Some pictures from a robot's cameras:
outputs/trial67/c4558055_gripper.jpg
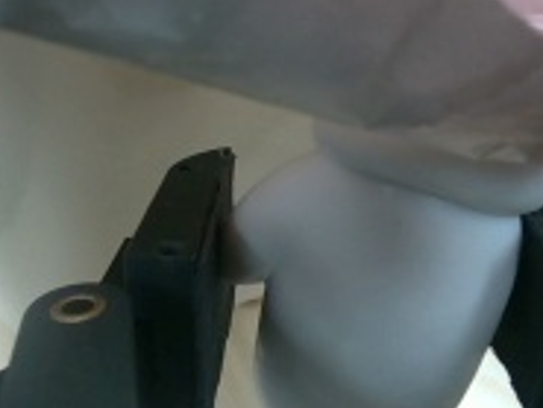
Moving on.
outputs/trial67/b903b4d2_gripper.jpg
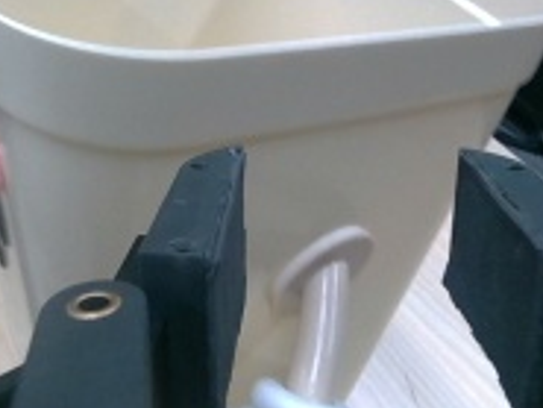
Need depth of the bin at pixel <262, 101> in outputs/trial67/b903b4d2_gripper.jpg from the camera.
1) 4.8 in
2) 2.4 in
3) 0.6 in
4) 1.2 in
1)
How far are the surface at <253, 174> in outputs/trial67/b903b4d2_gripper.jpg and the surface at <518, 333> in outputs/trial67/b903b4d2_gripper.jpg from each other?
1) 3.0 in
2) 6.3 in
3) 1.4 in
1)
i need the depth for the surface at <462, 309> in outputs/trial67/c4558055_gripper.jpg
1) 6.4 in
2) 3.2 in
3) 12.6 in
2)
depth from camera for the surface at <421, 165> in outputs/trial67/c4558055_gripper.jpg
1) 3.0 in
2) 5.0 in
1)
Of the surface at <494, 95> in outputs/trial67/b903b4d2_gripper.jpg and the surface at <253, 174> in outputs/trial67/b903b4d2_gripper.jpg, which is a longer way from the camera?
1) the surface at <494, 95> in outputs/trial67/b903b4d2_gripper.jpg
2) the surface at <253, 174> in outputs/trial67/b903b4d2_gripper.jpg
1)
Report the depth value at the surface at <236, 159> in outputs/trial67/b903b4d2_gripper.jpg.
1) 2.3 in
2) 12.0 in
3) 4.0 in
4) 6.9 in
3)
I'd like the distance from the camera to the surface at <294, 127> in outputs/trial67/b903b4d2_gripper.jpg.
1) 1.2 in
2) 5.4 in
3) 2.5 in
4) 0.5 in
2)
